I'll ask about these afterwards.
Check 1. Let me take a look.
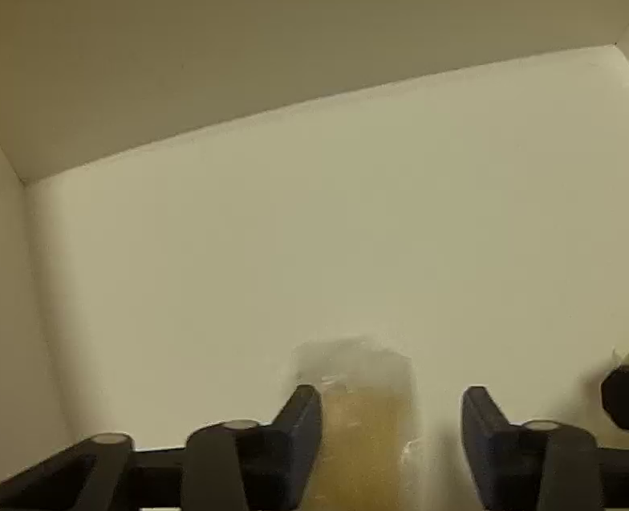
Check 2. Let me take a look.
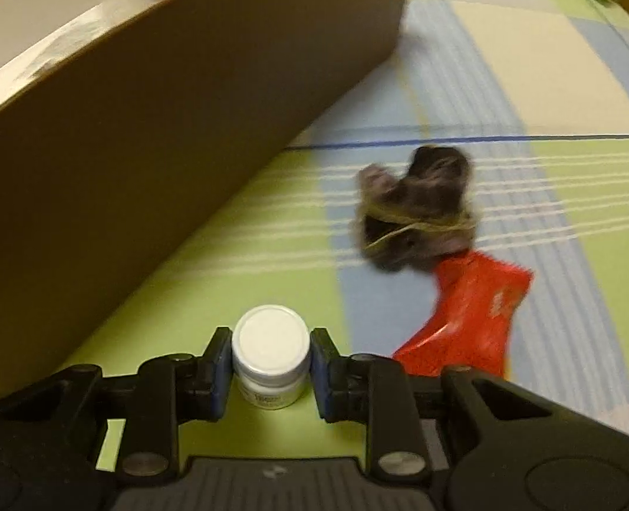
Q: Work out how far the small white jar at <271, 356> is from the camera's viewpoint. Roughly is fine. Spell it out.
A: thirteen centimetres
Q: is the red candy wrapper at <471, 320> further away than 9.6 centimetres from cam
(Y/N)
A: Y
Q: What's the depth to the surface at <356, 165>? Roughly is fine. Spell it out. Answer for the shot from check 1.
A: twenty-six centimetres
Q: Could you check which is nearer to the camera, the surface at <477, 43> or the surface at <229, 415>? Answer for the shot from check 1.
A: the surface at <229, 415>
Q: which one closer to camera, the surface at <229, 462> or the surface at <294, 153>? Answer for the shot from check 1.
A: the surface at <229, 462>
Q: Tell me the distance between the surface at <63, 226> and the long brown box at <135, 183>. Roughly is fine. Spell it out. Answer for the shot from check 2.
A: three centimetres
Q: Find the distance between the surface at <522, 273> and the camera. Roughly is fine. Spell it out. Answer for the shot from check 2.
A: nineteen centimetres
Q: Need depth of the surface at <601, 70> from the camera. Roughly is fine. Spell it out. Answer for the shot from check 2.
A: thirty-one centimetres
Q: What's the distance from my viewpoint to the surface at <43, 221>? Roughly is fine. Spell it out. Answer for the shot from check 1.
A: twenty-four centimetres
